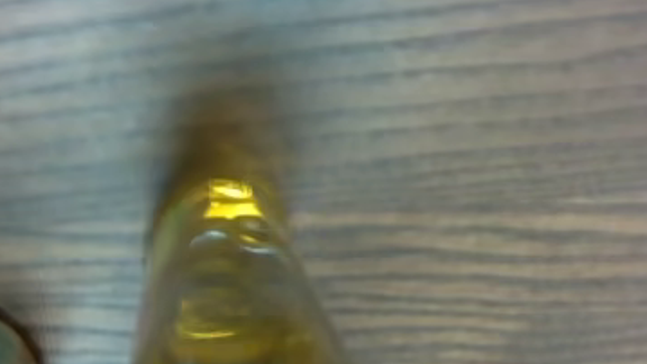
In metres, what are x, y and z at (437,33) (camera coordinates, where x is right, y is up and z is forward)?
(0.035, 0.046, 0.192)

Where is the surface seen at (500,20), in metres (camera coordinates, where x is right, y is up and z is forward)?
(0.054, 0.050, 0.194)

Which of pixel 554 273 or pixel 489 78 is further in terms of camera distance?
pixel 554 273

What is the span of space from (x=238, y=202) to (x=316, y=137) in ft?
0.107

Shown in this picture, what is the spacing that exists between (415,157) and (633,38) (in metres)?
0.079

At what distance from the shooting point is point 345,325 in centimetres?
20.8

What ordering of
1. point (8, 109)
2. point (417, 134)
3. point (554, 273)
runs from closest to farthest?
point (8, 109), point (417, 134), point (554, 273)

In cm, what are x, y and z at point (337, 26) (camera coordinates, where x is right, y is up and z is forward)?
(0.4, 4.7, 18.6)

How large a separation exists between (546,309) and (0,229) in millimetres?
194

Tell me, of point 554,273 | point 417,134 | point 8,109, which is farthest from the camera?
point 554,273

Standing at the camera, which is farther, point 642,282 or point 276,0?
point 642,282

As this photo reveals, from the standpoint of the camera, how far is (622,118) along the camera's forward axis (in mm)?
209

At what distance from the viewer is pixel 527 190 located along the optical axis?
0.685ft

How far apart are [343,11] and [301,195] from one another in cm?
5.9

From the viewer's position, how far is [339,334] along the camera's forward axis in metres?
0.208

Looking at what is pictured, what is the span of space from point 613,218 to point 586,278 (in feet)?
0.076

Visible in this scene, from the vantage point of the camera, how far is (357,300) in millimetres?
207

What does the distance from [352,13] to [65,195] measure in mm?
107

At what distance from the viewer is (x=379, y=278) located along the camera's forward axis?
20.7cm

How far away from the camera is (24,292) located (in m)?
0.185

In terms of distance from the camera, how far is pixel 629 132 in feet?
0.691

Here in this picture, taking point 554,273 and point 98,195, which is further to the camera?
point 554,273

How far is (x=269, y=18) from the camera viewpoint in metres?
0.181
